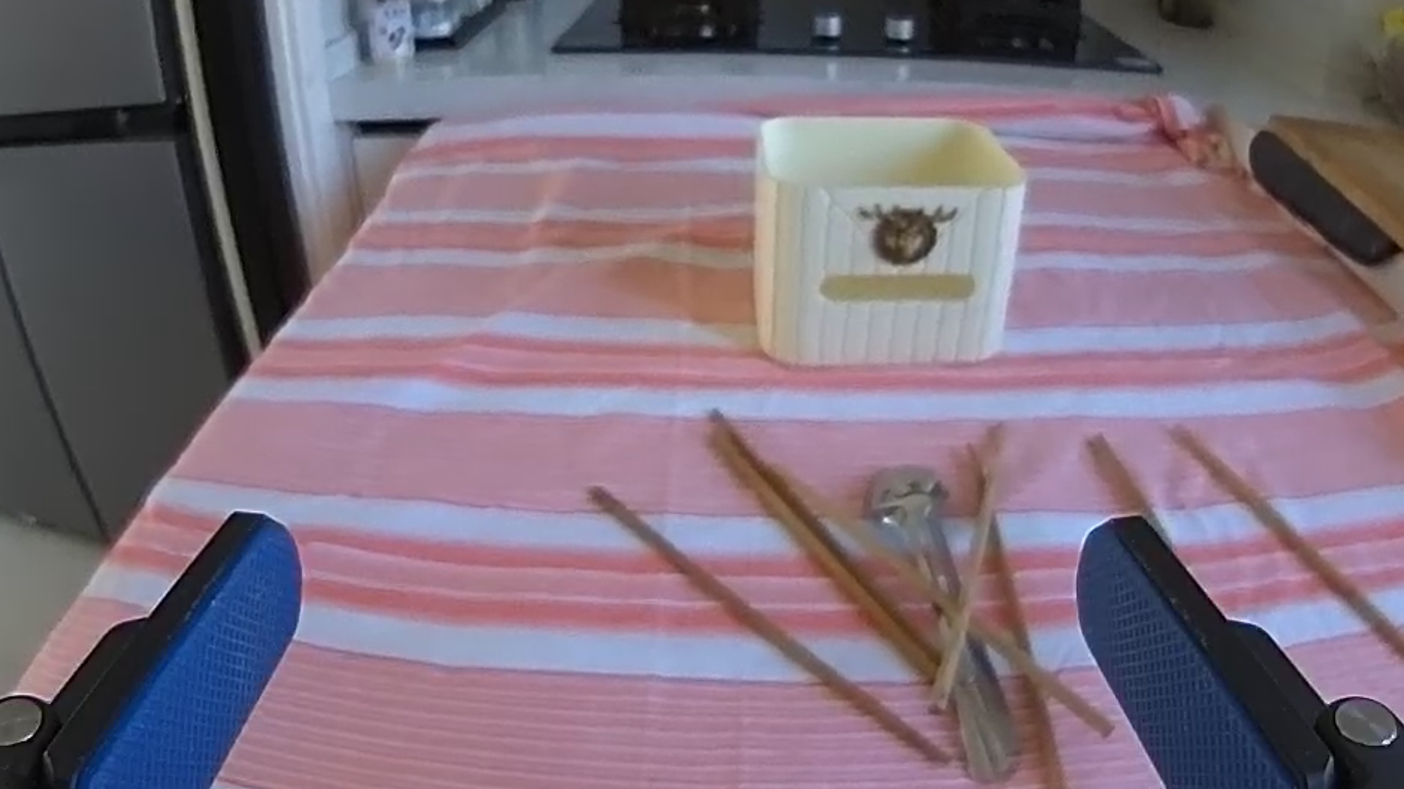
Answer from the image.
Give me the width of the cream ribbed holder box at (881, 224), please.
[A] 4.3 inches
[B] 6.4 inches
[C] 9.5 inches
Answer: [B] 6.4 inches
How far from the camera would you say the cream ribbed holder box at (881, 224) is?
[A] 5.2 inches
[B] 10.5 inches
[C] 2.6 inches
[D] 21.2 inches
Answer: [D] 21.2 inches
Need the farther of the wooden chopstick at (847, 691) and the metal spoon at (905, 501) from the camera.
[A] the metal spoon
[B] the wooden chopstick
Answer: [A] the metal spoon
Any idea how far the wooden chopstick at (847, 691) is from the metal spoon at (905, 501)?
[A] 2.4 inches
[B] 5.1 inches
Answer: [B] 5.1 inches
